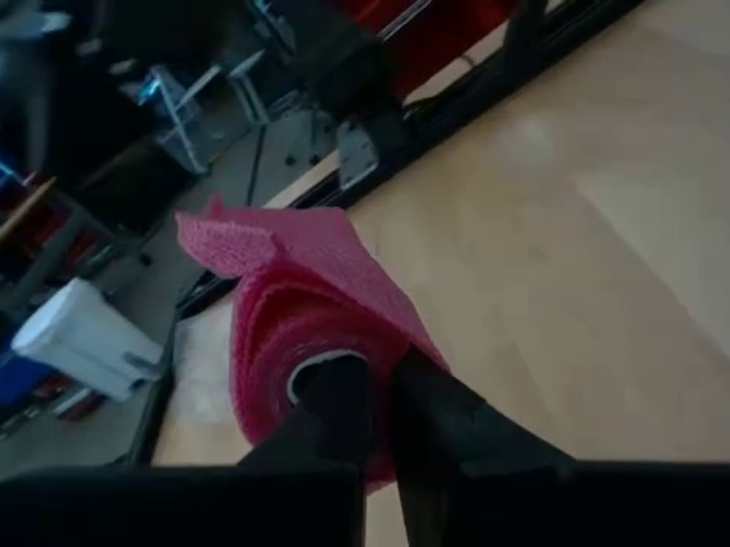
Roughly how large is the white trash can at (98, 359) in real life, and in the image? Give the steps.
Actual size ≈ 62.1 cm
Edges: (40, 307), (131, 388)
Size in the image = √((131 - 40)² + (388 - 307)²) = 122 px
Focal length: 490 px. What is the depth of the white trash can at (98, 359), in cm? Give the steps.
Depth = focal length · actual size / size in the image = 490 · 62.1 / 122 = 249.4 cm
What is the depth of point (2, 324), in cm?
331.3
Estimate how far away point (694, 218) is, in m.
0.285
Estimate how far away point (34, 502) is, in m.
0.035
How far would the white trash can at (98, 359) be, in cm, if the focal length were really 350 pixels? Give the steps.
Depth = focal length · actual size / size in the image = 350 · 62.1 / 122 = 178.2 cm
